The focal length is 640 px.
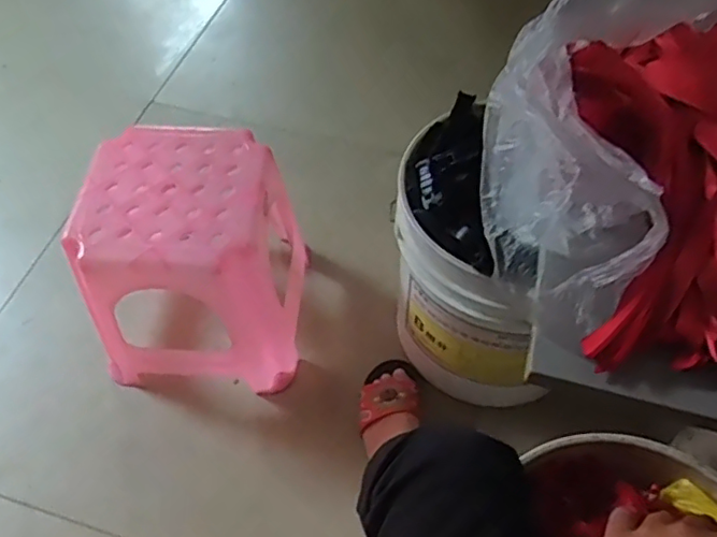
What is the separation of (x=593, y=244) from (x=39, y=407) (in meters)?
0.885

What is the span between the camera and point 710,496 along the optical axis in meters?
0.563

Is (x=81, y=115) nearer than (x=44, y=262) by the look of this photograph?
No

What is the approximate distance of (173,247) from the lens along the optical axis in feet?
2.491

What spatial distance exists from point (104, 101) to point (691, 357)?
1.314 meters

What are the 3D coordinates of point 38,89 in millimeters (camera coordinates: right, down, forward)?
(-717, -401, 1431)

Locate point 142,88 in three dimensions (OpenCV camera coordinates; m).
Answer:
(-0.470, -0.392, 1.391)

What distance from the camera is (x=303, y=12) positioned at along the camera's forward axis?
1434 mm

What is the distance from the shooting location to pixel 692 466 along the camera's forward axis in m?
0.567

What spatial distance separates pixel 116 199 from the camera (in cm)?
82.6

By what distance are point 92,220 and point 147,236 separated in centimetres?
7.4

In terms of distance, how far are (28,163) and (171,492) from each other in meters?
0.750

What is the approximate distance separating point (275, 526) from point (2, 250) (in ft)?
2.250

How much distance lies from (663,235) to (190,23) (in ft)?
4.640

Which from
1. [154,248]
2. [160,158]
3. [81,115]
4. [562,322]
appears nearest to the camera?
[562,322]

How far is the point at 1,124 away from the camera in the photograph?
1362 millimetres

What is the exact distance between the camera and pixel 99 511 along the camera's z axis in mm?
897

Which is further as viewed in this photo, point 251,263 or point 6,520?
point 6,520

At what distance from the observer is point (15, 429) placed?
3.168 feet

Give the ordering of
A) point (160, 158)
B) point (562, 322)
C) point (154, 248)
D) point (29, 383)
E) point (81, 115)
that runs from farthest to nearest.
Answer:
point (81, 115) > point (29, 383) > point (160, 158) > point (154, 248) > point (562, 322)

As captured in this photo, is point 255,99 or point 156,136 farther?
point 255,99

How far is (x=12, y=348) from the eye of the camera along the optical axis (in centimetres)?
101.6

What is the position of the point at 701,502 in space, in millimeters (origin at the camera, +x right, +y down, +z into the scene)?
(304, 207, 566)
